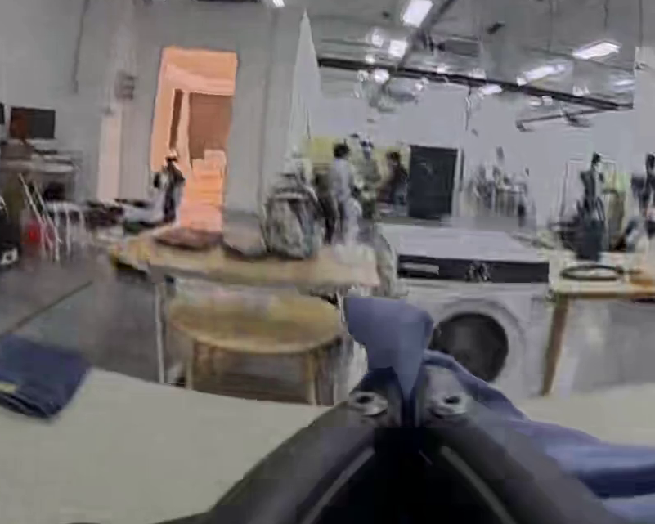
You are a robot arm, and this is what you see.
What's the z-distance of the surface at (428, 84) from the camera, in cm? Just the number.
864.3
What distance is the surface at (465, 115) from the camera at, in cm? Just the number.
872.3
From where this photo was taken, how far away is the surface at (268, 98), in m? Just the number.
6.307
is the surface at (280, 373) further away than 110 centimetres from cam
Yes
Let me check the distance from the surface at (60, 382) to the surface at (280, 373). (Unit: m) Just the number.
1.538
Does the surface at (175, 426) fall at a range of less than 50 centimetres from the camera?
No
